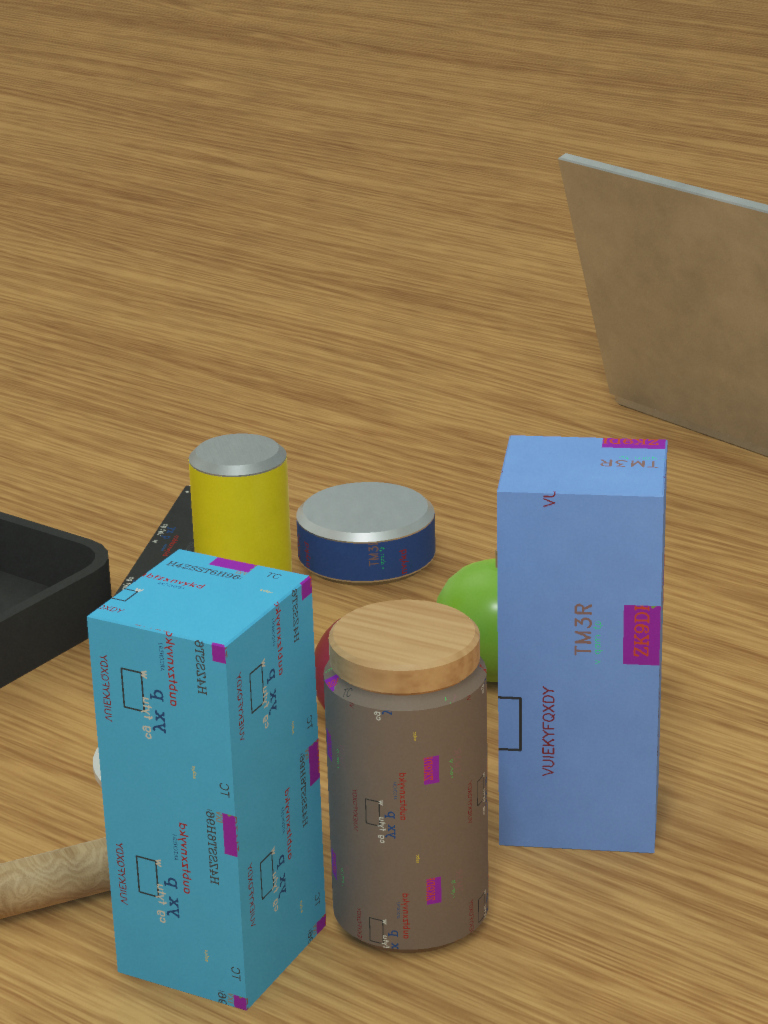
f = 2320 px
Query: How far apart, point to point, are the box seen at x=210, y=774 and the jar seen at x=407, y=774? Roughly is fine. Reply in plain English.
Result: approx 9 centimeters
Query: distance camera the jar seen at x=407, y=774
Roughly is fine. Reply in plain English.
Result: It's roughly 101 centimeters from the lens.
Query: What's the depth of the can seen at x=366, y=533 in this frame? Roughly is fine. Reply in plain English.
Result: It's about 139 centimeters away.
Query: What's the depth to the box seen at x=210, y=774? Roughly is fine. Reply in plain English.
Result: I'd estimate 97 centimeters.
